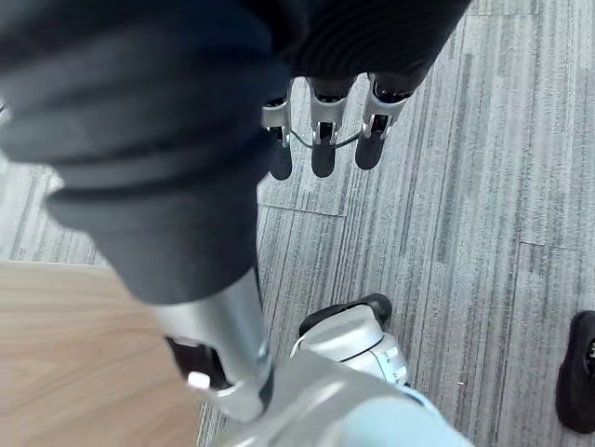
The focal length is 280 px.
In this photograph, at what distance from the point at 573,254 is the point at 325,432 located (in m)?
0.609

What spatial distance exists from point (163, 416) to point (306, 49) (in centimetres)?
58.9

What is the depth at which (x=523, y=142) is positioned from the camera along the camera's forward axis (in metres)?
0.539

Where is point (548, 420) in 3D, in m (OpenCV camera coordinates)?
(0.437, 0.313, 0.461)

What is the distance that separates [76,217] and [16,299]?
1.135ft

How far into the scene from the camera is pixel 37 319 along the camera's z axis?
30.4cm

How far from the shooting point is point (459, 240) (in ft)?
1.781

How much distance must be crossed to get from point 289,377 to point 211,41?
0.540 feet

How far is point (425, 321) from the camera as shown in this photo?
536 mm

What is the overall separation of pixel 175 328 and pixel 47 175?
1.082 m

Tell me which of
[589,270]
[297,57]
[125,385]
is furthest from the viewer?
[589,270]

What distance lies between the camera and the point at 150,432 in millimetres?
454

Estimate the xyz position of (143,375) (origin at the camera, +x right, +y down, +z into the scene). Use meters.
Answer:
(-0.226, 0.222, 0.443)

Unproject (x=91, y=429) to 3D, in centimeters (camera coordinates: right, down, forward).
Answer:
(-25.2, 25.1, 36.0)

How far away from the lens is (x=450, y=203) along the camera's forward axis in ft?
1.831

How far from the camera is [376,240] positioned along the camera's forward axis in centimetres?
58.5

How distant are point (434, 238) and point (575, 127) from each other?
328 millimetres

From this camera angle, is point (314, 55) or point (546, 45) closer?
point (314, 55)

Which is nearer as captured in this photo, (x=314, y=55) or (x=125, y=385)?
(x=314, y=55)

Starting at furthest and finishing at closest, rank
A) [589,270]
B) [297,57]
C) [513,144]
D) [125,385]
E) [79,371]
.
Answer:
[513,144], [589,270], [125,385], [79,371], [297,57]

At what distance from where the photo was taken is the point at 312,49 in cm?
6.6

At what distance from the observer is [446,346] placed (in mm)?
520

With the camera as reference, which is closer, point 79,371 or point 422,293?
point 79,371
